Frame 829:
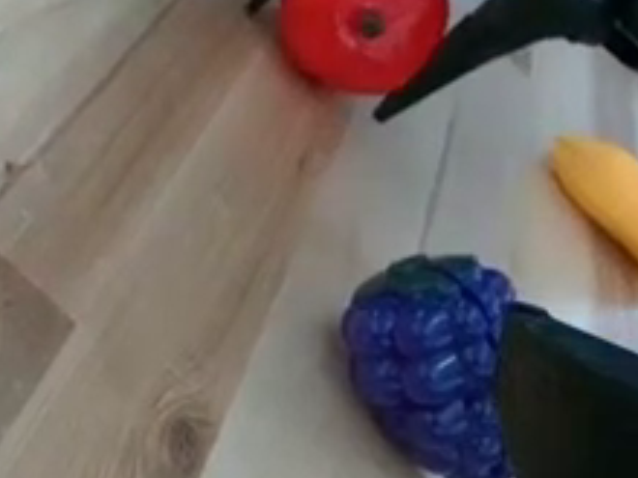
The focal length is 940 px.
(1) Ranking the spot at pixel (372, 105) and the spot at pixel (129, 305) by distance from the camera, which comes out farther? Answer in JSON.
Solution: {"estimate": "spot at pixel (372, 105)"}
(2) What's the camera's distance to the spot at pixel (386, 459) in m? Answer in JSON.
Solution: {"estimate_m": 0.271}
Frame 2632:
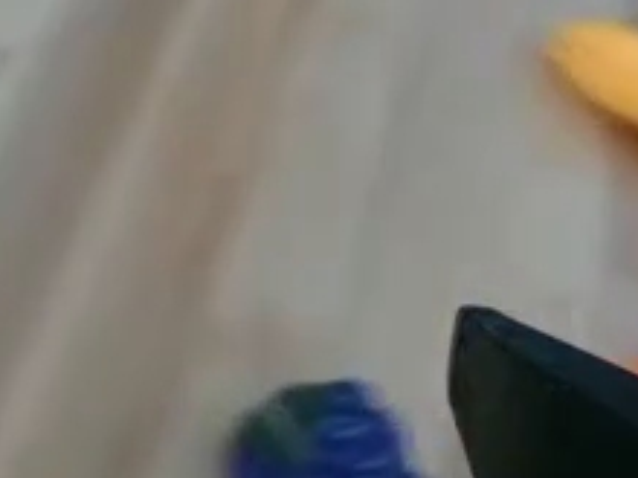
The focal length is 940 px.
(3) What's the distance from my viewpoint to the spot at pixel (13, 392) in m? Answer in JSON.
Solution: {"estimate_m": 0.256}
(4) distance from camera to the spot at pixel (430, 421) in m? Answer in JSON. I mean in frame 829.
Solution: {"estimate_m": 0.258}
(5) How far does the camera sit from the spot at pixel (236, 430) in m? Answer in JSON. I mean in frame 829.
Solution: {"estimate_m": 0.233}
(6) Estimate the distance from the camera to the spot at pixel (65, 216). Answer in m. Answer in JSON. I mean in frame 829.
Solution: {"estimate_m": 0.225}
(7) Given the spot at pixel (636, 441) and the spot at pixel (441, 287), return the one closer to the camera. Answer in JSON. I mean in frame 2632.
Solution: {"estimate": "spot at pixel (636, 441)"}
